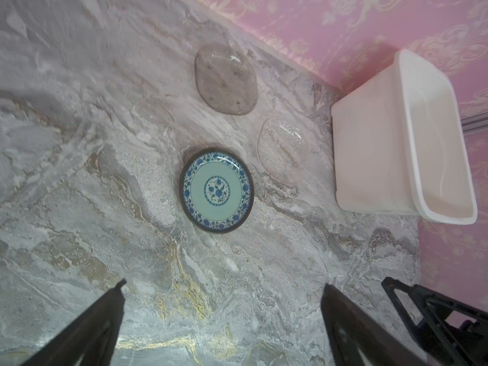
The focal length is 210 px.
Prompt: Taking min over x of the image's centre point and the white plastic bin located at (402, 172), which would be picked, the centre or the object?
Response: the centre

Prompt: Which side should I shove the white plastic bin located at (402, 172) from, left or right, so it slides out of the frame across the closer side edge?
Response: left

